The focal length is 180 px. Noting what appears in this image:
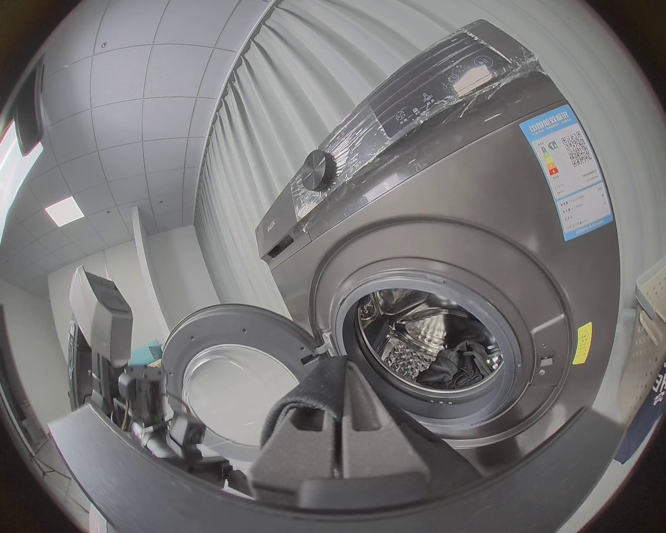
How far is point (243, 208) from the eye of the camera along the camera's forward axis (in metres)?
1.502

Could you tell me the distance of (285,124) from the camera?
90.3 cm

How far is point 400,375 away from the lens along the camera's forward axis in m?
0.388

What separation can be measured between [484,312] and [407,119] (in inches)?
8.63

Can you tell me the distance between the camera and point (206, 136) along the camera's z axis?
1.712 metres

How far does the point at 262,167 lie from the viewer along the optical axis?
3.761 feet

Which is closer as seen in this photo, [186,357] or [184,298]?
[186,357]

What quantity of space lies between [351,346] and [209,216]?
293.2 centimetres

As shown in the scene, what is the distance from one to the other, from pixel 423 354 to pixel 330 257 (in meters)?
0.474

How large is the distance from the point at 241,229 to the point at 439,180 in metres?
1.812

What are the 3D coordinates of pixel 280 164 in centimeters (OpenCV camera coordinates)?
(-33.8, -64.6, 102.3)

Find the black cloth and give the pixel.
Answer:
[304,403]

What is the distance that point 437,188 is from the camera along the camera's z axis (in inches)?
6.14

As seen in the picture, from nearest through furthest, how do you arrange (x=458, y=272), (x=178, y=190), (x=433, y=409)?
(x=458, y=272) → (x=433, y=409) → (x=178, y=190)

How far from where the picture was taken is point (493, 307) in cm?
15.3

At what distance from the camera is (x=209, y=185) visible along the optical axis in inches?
82.08

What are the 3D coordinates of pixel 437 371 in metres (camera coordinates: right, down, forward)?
(0.277, 0.280, 0.399)

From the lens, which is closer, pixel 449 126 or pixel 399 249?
pixel 449 126
